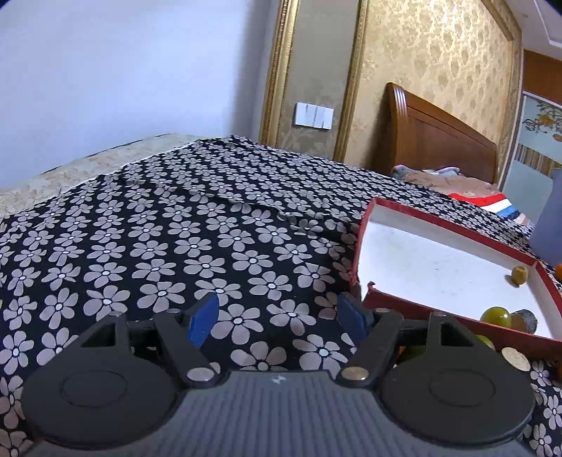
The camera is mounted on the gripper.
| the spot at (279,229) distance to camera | 30.0 centimetres. |
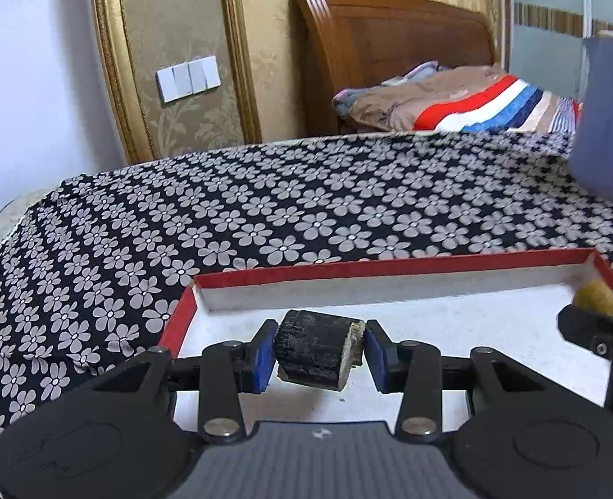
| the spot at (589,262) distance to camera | 20.3 centimetres. |
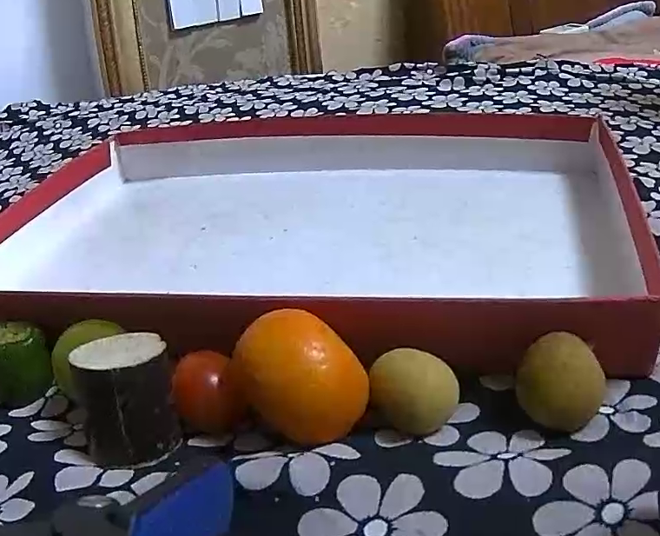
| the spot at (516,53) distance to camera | 113.6 centimetres. |
